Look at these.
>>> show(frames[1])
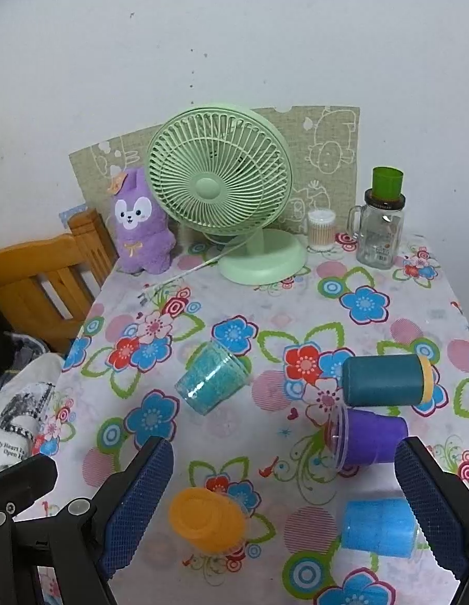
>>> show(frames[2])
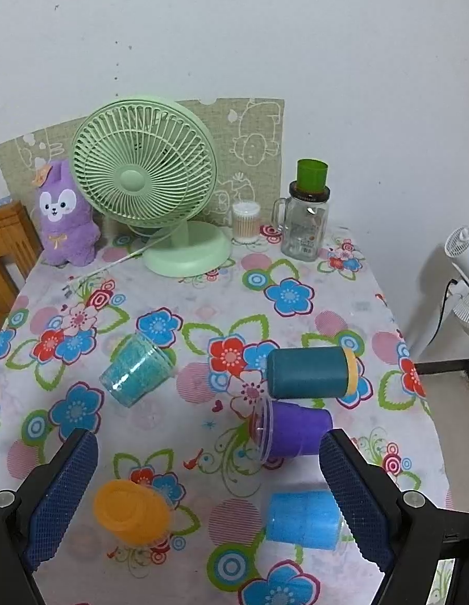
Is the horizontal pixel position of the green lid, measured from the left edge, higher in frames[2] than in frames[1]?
no

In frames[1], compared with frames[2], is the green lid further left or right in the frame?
right

